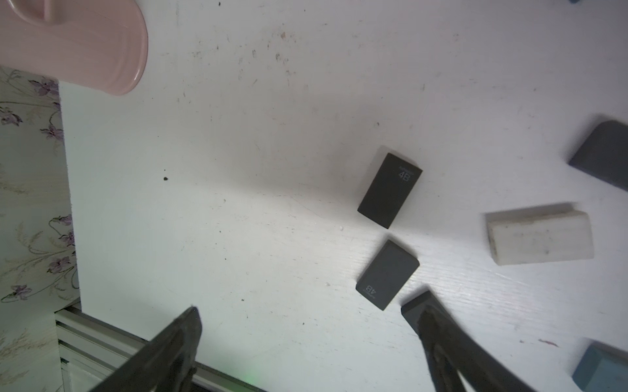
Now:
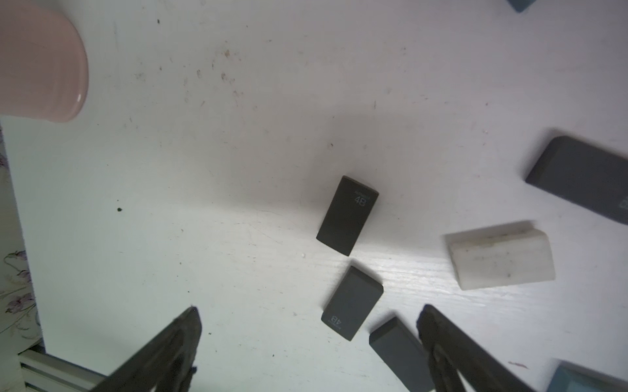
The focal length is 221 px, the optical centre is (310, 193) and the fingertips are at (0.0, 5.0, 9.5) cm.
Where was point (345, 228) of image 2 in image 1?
[385, 203]
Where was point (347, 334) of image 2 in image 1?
[380, 304]
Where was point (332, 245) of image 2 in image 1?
[372, 218]
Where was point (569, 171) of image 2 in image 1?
[615, 154]
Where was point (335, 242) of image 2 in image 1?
[376, 215]
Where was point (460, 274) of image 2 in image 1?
[497, 250]
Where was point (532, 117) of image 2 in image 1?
[578, 103]
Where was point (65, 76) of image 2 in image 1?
[129, 52]
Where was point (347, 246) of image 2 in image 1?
[386, 220]
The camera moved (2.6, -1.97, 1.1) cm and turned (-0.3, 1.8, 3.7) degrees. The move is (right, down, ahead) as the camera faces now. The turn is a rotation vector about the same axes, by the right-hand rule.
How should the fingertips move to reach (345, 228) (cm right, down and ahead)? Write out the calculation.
In image 1: (385, 203)
Lens distortion: small
Corrected for the turn = (385, 203) rotated by (0.3, -1.8, -3.7) degrees = (378, 197)
Parallax in x = 378 - 345 = 33 px
Pixels from centre = 378 - 310 = 68 px
Depth = (focal length * move right - pixels from centre * move ahead) / parallax = (221 * 2.6 - 68 * 1.1) / 33 = (574.6 - 74.8) / 33 = 499.8 / 33 = 15.1 cm
Right of the camera = (x - centre x) * depth / focal length = (345 - 310) * 15.1 / 221 = 2.4 cm
Down from the camera = (y - centre y) * depth / focal length = (228 - 193) * 15.1 / 221 = 2.4 cm
From the fingertips = (right, down, depth) - fingertips = (2.4, 2.4, 15.1) - (0.0, 5.0, 9.5) = (2.4, -2.6, 5.6) cm
Is that point where the fingertips would close? no
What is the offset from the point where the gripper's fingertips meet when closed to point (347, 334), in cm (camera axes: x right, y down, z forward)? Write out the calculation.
In image 1: (380, 304)
Lens distortion: small
Corrected for the turn = (380, 304) rotated by (0.3, -1.8, -3.7) degrees = (379, 297)
Parallax in y = 297 - 334 = -37 px
Pixels from centre = 297 - 193 = 104 px
Depth = (focal length * move down - pixels from centre * move ahead) / parallax = (221 * (-1.97) - 104 * 1.1) / (-37) = (-435.37 - 114.4) / (-37) = -549.77 / (-37) = 14.9 cm
Right of the camera ~ 2.5 cm
Down from the camera ~ 9.0 cm
From the fingertips = (right, down, depth) - fingertips = (2.5, 9.0, 14.9) - (0.0, 5.0, 9.5) = (2.5, 4.0, 5.4) cm
Is that point where the fingertips would close? no
